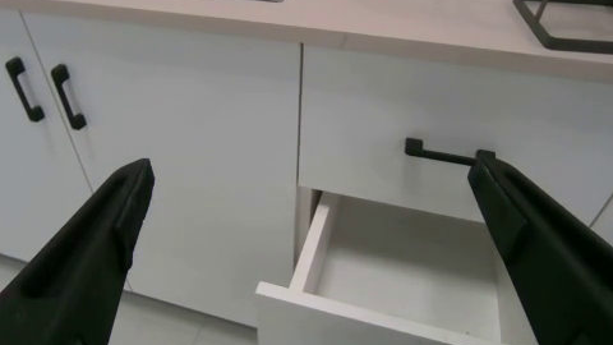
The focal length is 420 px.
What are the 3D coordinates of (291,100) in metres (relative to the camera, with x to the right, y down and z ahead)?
(-0.019, -0.088, 0.521)

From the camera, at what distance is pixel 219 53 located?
0.505 meters

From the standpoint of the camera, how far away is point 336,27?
451 mm

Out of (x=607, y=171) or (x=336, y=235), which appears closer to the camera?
(x=607, y=171)

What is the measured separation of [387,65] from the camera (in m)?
0.469

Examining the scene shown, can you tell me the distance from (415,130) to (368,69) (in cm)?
9.4

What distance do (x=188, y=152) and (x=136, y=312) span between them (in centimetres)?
55.3

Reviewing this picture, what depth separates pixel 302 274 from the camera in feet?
1.751

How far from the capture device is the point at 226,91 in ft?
1.756

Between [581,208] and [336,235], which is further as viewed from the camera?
[336,235]

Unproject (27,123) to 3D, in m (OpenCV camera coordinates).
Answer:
(-0.456, -0.080, 0.666)

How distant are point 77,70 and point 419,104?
0.460 metres

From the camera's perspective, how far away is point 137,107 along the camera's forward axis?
587 millimetres

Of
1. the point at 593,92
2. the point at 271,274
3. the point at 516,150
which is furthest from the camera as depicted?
the point at 271,274

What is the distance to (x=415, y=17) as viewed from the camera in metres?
0.487

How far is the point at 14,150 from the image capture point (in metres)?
0.715

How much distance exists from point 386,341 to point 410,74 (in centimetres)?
29.3
